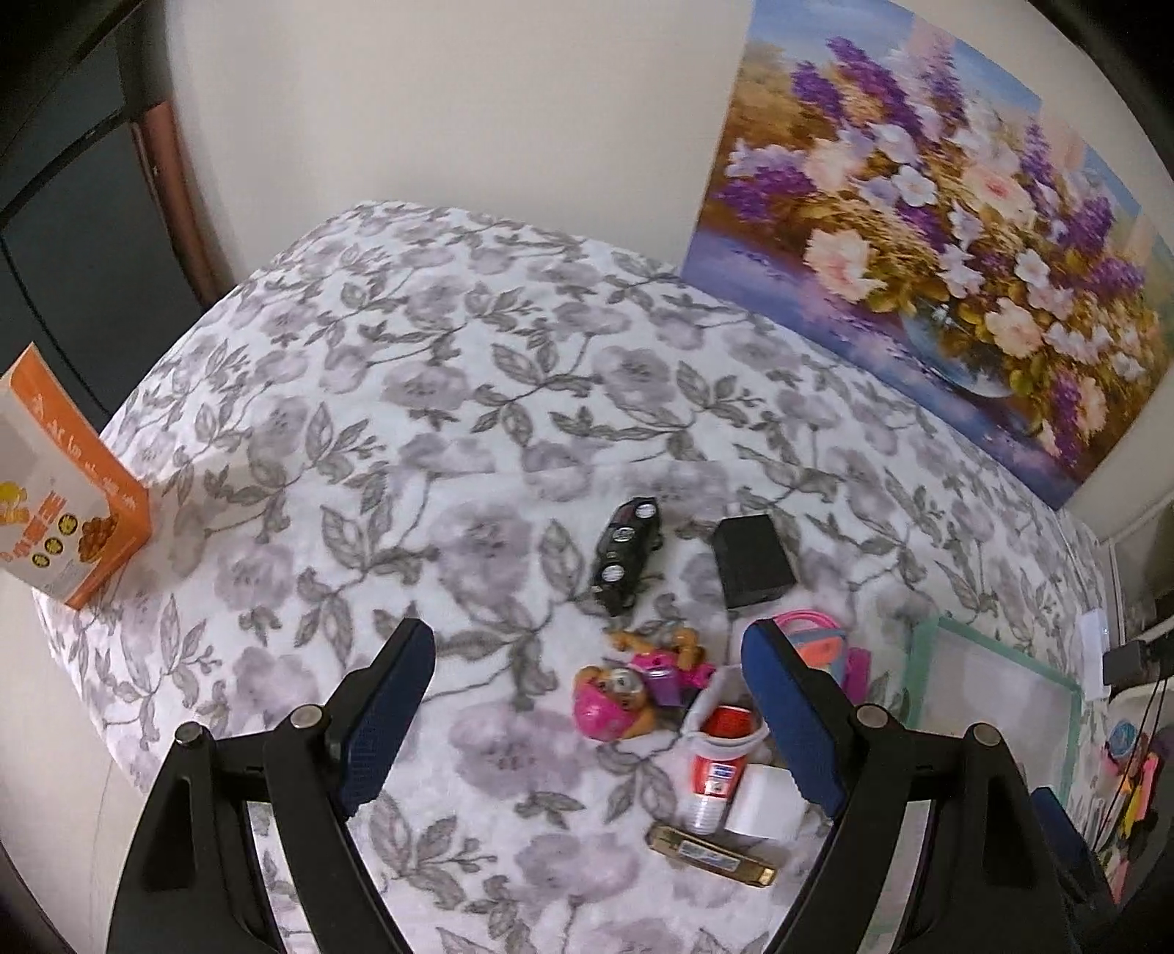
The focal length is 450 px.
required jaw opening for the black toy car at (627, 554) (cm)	3.2
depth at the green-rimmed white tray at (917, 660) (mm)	242
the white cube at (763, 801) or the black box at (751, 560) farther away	black box
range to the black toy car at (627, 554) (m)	0.250
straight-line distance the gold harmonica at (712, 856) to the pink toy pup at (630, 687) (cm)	11.0
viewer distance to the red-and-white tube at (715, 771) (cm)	20.5
